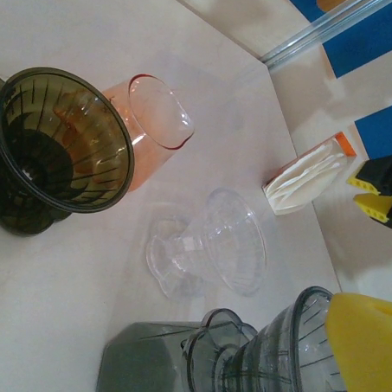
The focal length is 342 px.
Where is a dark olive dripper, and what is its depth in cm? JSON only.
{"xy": [60, 145], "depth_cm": 27.7}
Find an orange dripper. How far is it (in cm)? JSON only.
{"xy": [150, 128], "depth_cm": 29.5}
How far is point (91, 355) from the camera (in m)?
0.271
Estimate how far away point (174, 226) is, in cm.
39.6
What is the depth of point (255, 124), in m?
0.669
